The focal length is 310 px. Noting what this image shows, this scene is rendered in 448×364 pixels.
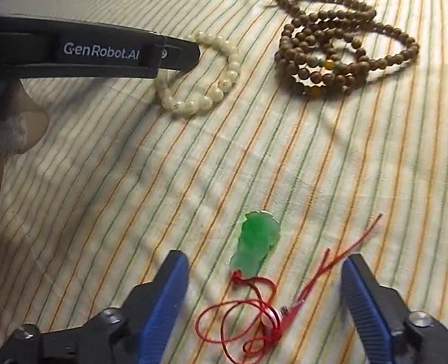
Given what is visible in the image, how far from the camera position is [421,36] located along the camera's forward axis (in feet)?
0.545

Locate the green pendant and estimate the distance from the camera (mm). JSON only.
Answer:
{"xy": [257, 238], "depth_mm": 133}

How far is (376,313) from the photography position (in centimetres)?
7.6

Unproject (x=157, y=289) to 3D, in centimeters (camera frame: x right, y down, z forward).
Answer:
(-2.2, 3.4, 9.4)

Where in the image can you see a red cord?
(254, 324)

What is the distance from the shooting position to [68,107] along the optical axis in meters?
0.190

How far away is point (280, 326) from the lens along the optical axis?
0.375ft

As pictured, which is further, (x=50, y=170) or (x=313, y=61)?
(x=50, y=170)

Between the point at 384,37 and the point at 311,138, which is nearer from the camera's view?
the point at 311,138

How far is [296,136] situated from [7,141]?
137mm

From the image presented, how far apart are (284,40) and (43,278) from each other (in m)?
0.189

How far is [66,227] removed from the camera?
0.153 meters

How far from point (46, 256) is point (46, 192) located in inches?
1.51

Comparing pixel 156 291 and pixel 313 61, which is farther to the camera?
pixel 313 61

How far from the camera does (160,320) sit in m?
0.085

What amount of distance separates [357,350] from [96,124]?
7.20 inches

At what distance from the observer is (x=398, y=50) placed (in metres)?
0.164

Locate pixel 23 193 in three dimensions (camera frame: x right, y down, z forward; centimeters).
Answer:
(-12.9, 0.8, 17.0)

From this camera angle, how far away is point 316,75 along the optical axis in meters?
0.150
